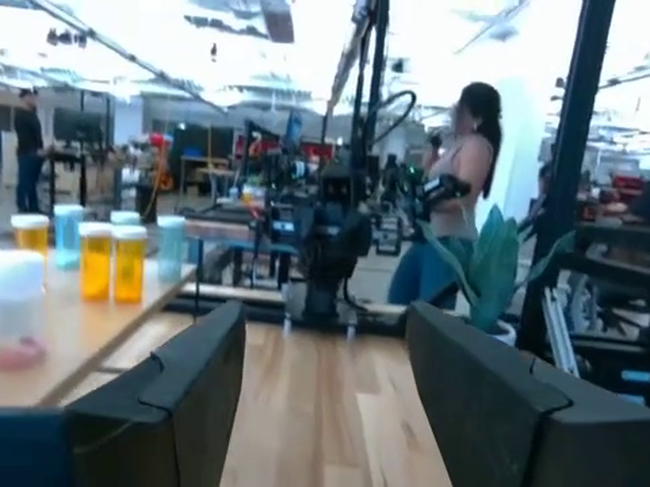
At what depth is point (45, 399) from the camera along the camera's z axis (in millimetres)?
217

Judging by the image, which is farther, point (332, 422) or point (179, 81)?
point (179, 81)

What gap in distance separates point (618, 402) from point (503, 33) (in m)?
4.240

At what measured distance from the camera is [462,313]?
678 millimetres

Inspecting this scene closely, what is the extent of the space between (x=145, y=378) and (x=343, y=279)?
72.0 cm

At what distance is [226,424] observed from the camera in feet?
0.279

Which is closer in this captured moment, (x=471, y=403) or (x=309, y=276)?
(x=471, y=403)

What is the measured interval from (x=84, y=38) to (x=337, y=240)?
4.716 meters

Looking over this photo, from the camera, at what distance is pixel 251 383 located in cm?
55.2

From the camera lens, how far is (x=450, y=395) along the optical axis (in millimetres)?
85

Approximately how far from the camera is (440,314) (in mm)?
100

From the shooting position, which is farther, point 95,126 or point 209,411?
point 95,126

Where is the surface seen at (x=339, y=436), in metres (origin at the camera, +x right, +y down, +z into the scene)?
(0.015, 0.205, 0.465)

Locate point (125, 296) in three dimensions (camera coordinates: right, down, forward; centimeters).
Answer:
(-17.3, 4.6, 36.8)

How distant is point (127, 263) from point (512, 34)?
407.7 cm

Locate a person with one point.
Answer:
(477, 160)

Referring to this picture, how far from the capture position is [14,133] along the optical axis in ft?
13.591

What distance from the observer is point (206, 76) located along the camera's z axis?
4292mm
